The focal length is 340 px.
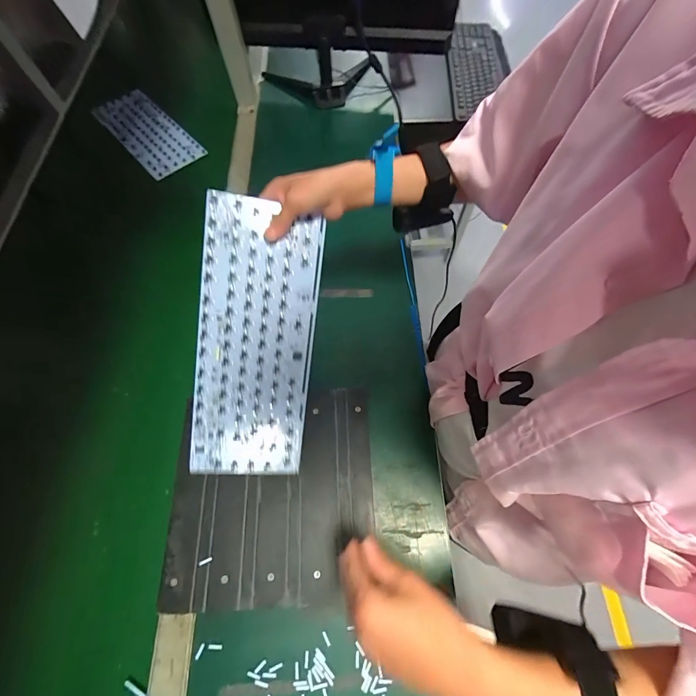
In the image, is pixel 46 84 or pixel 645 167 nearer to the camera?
pixel 645 167

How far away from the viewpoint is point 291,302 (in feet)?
1.26

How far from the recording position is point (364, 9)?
2.158 ft

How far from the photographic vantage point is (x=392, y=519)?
0.42 meters

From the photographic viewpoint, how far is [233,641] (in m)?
0.38

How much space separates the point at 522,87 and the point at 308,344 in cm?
30.3

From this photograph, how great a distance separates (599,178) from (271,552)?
45.7 cm

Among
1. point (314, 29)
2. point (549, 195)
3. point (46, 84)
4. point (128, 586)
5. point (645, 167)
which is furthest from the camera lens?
point (46, 84)

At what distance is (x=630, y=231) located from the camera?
0.17 meters

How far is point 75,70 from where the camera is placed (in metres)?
0.72

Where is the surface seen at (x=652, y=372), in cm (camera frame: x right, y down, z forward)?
(14.8, 1.2, 16.4)

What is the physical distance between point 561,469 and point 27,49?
116.4 centimetres

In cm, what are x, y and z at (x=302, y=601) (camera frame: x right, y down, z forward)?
(-5.1, 28.5, 38.0)

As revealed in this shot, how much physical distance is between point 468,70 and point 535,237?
3.332 feet

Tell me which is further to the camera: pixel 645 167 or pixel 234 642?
pixel 234 642

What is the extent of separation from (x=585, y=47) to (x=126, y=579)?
0.66 metres

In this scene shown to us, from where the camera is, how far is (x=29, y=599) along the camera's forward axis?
397 mm

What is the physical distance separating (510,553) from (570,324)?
0.31 m

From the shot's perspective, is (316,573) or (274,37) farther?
(274,37)

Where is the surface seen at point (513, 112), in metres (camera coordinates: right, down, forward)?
(0.136, -0.195, 0.279)

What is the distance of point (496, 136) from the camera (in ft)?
0.98

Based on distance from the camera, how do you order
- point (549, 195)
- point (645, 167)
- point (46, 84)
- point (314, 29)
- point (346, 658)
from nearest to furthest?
point (645, 167) < point (549, 195) < point (346, 658) < point (314, 29) < point (46, 84)

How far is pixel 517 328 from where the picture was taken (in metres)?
0.21
